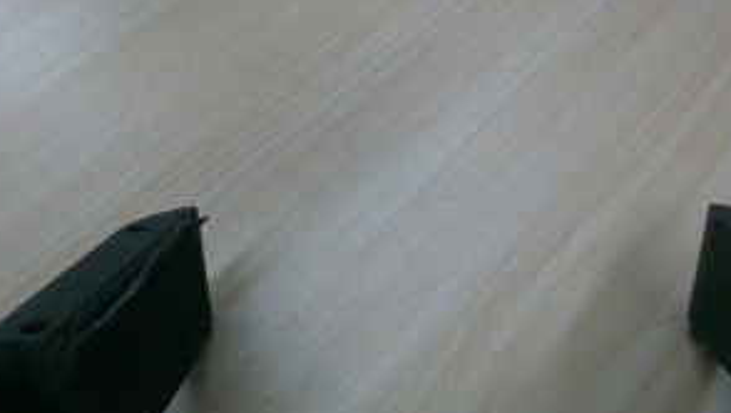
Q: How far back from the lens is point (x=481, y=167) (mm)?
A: 120 mm
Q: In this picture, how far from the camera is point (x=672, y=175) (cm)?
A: 11.7 cm
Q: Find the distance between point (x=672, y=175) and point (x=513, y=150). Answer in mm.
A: 36 mm
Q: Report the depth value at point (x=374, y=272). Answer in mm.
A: 109 mm
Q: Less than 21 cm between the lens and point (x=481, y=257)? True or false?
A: True
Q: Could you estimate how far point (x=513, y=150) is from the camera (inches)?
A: 4.8 in
